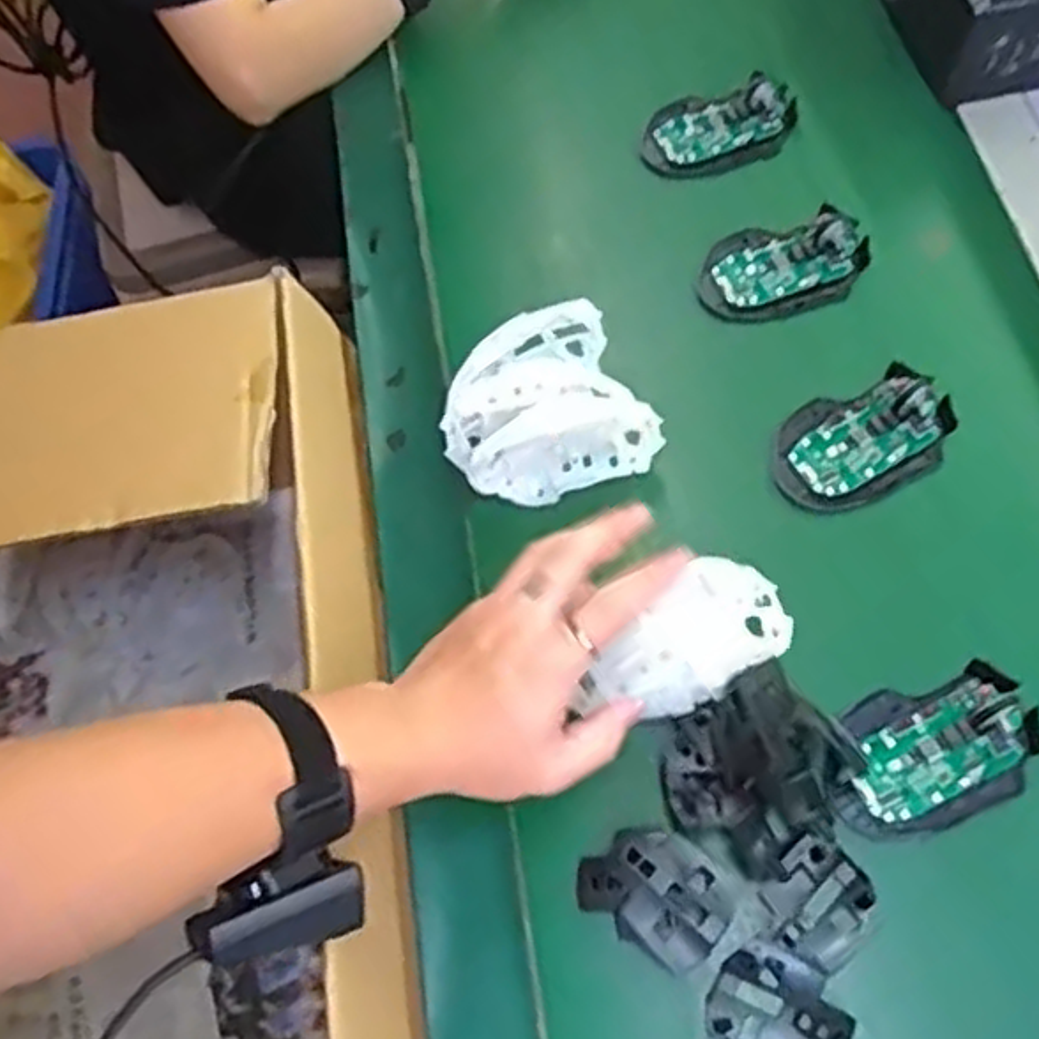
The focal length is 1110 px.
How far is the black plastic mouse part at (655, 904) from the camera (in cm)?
55.1
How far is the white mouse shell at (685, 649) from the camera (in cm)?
58.2
